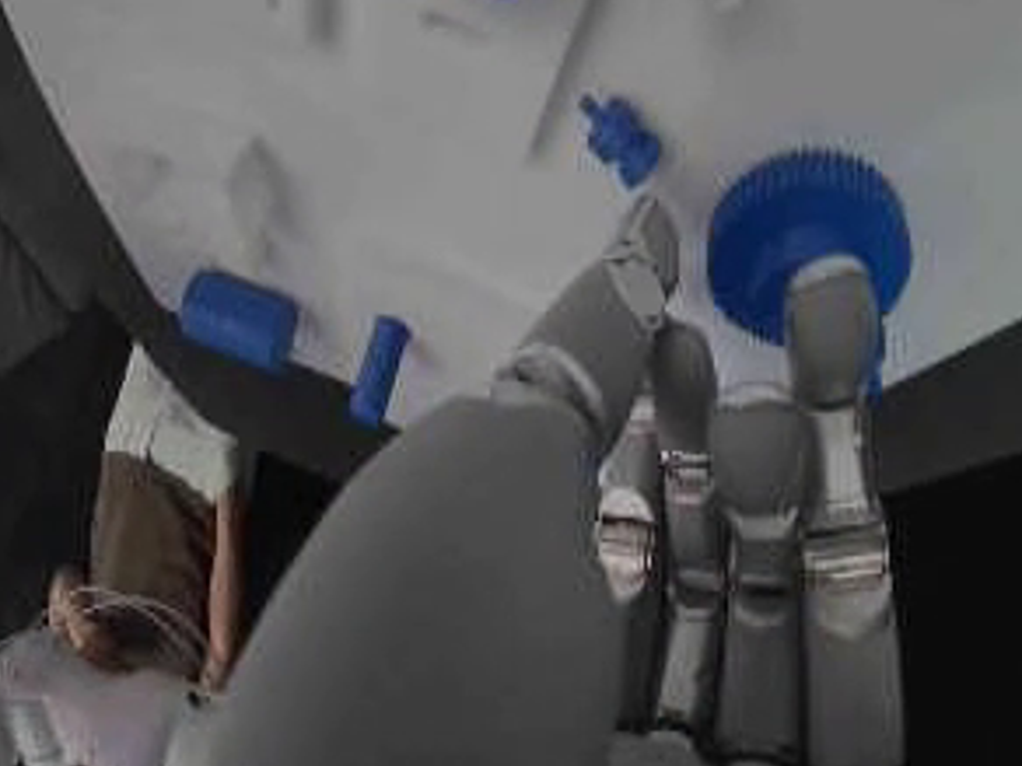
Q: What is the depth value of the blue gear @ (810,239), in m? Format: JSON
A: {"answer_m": 0.107}
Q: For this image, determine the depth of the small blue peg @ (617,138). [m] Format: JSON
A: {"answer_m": 0.105}
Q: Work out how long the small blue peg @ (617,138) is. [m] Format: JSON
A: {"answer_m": 0.022}
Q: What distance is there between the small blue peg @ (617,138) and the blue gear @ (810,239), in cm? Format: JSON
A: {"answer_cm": 5.3}
